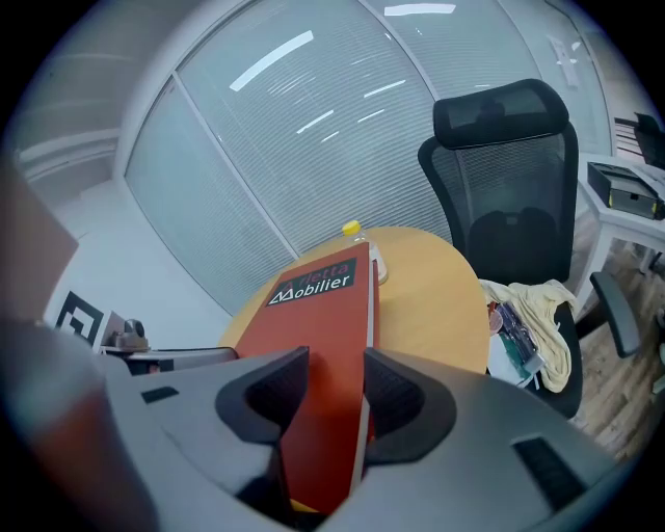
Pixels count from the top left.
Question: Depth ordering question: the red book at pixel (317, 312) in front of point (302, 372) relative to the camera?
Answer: No

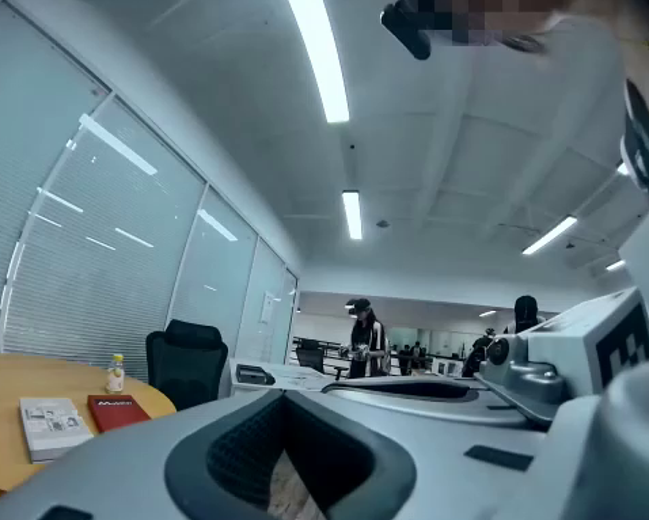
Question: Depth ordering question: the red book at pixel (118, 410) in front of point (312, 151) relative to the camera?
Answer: Yes

